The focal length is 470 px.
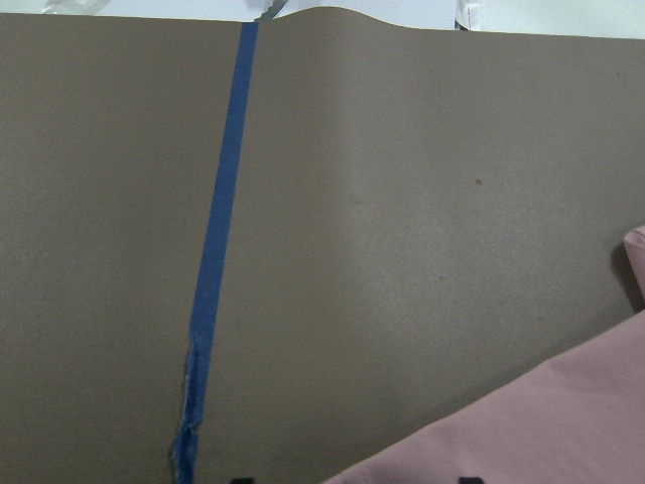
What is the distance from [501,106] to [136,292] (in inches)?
8.19

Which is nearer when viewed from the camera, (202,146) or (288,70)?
(202,146)

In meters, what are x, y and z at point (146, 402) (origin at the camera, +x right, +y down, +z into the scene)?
(-0.064, 0.057, 0.170)

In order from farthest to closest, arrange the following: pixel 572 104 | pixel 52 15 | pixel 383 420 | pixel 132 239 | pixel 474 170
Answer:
1. pixel 52 15
2. pixel 572 104
3. pixel 474 170
4. pixel 132 239
5. pixel 383 420

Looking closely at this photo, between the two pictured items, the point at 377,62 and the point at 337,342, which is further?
the point at 377,62

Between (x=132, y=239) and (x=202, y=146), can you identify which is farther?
(x=202, y=146)

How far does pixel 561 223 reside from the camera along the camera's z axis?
8.56 inches

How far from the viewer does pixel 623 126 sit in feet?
0.824

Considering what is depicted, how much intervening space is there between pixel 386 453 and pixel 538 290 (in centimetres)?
9.5

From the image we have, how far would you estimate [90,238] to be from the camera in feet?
0.670

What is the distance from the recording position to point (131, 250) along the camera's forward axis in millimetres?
202

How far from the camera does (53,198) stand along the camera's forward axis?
21.4cm

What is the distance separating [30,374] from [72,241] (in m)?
0.058

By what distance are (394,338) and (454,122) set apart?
0.126m

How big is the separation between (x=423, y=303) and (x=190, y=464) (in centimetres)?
10.6

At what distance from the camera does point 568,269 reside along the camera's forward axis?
20.5 centimetres

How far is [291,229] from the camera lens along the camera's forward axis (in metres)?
0.210

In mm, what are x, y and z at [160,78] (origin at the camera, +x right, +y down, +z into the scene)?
(-89, -92, 257)

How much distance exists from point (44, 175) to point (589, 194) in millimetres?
260

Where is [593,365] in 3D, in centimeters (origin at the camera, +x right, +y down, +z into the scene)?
(10.6, 4.7, 18.3)

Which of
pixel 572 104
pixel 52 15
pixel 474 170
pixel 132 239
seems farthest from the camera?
pixel 52 15

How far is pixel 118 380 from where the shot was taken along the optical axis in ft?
0.570

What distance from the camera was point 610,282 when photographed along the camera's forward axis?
0.664ft
